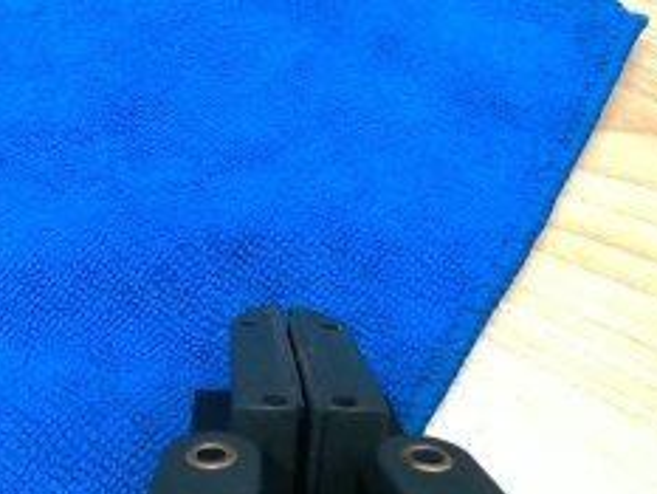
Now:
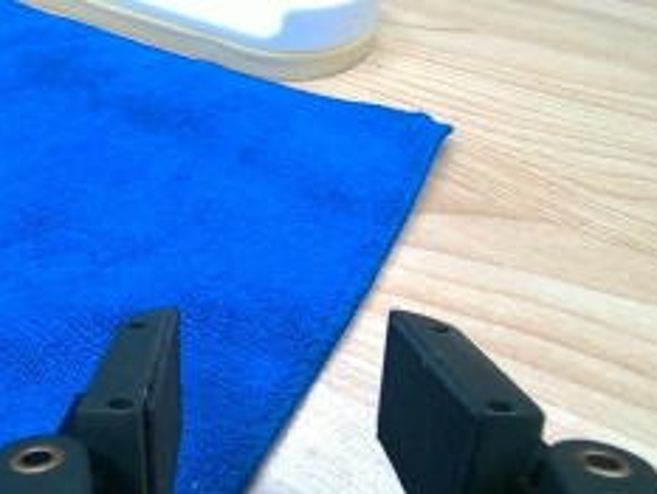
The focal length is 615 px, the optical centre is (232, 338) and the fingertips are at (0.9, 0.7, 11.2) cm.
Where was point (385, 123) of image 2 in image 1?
[557, 11]
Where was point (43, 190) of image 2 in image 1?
[133, 74]
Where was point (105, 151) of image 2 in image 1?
[207, 29]
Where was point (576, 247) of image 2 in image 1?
out of view
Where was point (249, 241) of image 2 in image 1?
[391, 153]
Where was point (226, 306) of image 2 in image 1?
[372, 234]
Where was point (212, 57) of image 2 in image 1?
out of view
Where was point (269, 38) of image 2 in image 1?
out of view
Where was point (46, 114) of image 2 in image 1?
out of view
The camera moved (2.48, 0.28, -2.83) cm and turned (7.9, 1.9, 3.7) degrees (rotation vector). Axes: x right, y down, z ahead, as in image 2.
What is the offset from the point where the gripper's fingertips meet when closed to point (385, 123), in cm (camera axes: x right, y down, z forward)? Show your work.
In image 1: (557, 11)
Lens distortion: small
Without the rotation = (557, 11) rotated by (-7.9, -1.9, -3.7) degrees = (495, 99)
Shift in x = 495 - 385 = 110 px
Pixels from centre = 495 - 232 = 263 px
Depth = (focal length × move right - pixels from centre × move ahead) / shift = (615 × 2.48 - 263 × (-2.83)) / 110 = (1525.2 - (-744.29)) / 110 = 2269.49 / 110 = 20.6 cm
Right of the camera = (x - centre x) × depth / focal length = (385 - 232) × 20.6 / 615 = 5.1 cm
Down from the camera = (y - centre y) × depth / focal length = (123 - 338) × 20.6 / 615 = -7.2 cm
Offset = (right, down, depth) - fingertips = (5.1, -7.2, 20.6) - (0.9, 0.7, 11.2) = (4.2, -7.9, 9.4) cm
Between the fingers? no
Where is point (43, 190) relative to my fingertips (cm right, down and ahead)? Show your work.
In image 1: (133, 74)
Lens distortion: small
Without the rotation = (133, 74) rotated by (-7.9, -1.9, -3.7) degrees = (104, 175)
Shift in x = 104 - 43 = 61 px
Pixels from centre = 104 - 232 = -128 px
Depth = (focal length × move right - pixels from centre × move ahead) / shift = (615 × 2.48 - (-128) × (-2.83)) / 61 = (1525.2 - 362.24) / 61 = 1162.96 / 61 = 19.1 cm
Right of the camera = (x - centre x) × depth / focal length = (43 - 232) × 19.1 / 615 = -5.9 cm
Down from the camera = (y - centre y) × depth / focal length = (190 - 338) × 19.1 / 615 = -4.6 cm
Offset = (right, down, depth) - fingertips = (-5.9, -4.6, 19.1) - (0.9, 0.7, 11.2) = (-6.8, -5.3, 7.9) cm
Between the fingers? no
